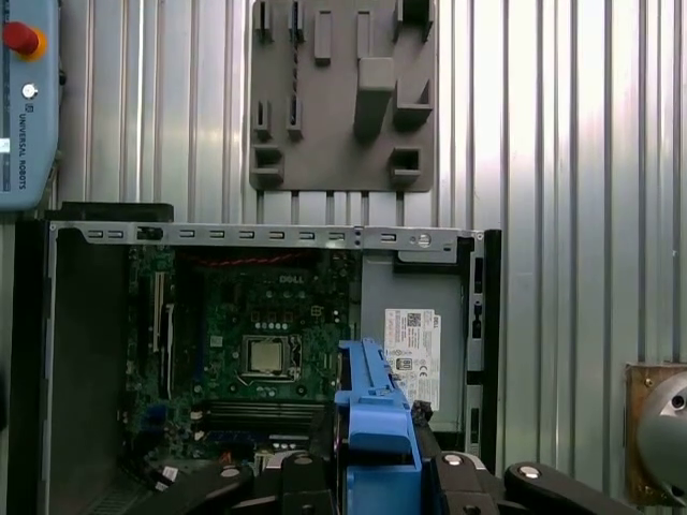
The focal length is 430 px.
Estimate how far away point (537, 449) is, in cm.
47.9
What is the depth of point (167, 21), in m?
0.49
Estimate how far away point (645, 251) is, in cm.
48.1
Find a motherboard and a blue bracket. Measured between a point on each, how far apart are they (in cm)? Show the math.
Motherboard: pixel (237, 329), depth ≈ 46.4 cm
Blue bracket: pixel (380, 488), depth ≈ 11.6 cm
Gap across the image ≈ 12.6 cm
Depth gap = 46.4 - 11.6 = 34.8 cm
Distance = sqrt(gap across the image^2 + depth gap^2) = sqrt(12.6^2 + 34.8^2) = 37.0 cm
